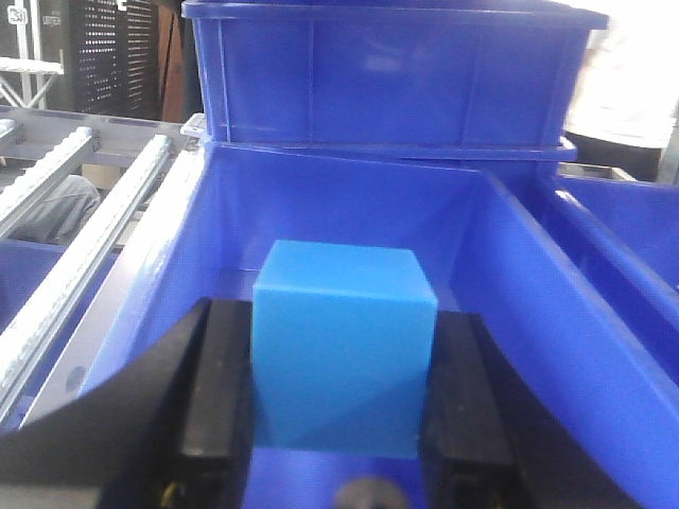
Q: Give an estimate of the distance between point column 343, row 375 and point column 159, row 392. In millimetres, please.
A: 37
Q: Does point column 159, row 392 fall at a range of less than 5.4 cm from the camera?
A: No
